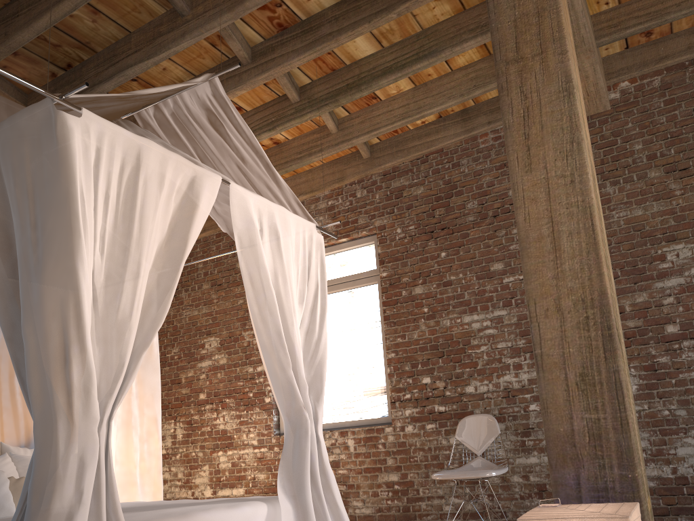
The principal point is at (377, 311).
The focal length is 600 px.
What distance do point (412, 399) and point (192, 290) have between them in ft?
9.64

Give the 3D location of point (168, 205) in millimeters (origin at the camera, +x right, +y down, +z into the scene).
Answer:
(-929, -473, 2658)

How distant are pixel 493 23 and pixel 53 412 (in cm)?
223

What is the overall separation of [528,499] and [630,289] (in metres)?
1.78

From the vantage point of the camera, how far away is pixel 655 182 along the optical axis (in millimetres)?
4542

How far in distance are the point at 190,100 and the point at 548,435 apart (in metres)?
2.55

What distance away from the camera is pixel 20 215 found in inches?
88.6

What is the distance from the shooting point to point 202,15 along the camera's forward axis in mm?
3629

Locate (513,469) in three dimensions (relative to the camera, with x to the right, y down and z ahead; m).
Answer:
(1.08, 1.24, 4.71)

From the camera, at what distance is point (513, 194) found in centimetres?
229

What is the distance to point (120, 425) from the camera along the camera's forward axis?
4.31m

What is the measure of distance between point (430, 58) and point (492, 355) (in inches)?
91.8

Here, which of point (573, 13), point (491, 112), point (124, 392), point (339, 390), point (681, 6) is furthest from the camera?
point (339, 390)

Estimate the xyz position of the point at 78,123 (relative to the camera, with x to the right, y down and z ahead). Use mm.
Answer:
(-1133, -715, 2262)

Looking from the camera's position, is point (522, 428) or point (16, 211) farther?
point (522, 428)

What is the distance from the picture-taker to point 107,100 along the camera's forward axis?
2.63 m

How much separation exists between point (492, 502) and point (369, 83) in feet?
11.0

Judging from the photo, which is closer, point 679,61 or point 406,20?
point 406,20

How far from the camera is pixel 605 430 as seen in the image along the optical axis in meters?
2.01

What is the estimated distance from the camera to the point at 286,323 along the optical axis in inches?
130

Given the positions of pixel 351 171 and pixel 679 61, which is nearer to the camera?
pixel 679 61

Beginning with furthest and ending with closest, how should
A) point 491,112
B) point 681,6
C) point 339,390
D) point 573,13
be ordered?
point 339,390, point 491,112, point 681,6, point 573,13

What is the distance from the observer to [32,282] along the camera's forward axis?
216cm
